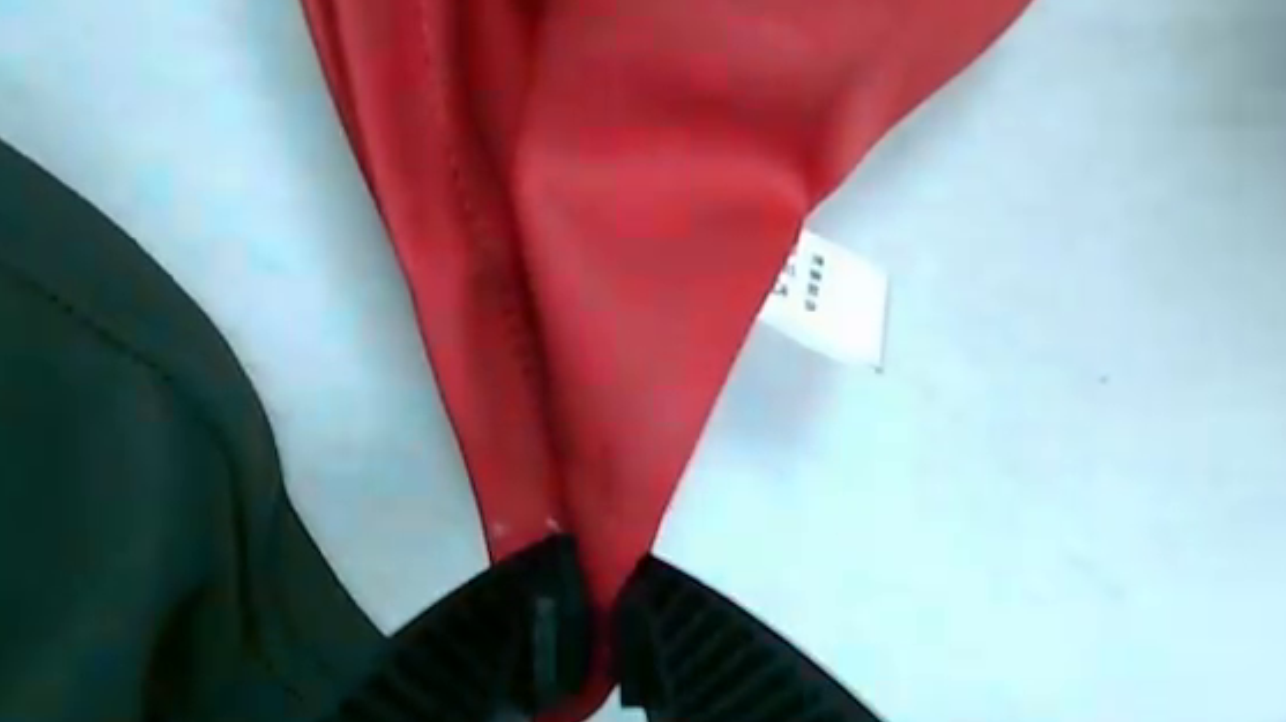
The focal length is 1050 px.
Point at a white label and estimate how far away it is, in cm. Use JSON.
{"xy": [827, 298], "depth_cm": 14.1}
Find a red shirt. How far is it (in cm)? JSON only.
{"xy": [656, 125], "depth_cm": 12.4}
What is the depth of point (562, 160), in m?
0.124
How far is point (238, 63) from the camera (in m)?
0.135
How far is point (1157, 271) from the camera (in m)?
0.137
